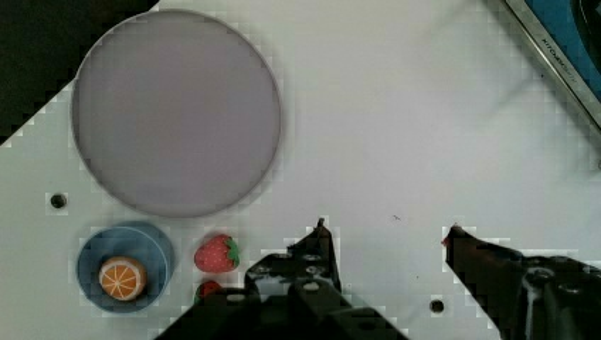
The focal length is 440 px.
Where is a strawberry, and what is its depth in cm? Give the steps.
Pixel: (216, 254)
Edges: (194, 254), (238, 254)
Apparent span = 238 - 194 = 44 px
Real span ≈ 5.3 cm
Distance = focal length × real span / apparent span = 440 × 5.3 / 44 = 53.0 cm
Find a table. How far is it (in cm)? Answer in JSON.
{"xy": [396, 142], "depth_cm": 54.3}
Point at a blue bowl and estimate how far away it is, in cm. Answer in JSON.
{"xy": [152, 248], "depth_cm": 53.0}
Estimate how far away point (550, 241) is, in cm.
53.4
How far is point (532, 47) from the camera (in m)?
0.53
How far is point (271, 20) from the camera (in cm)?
54.3
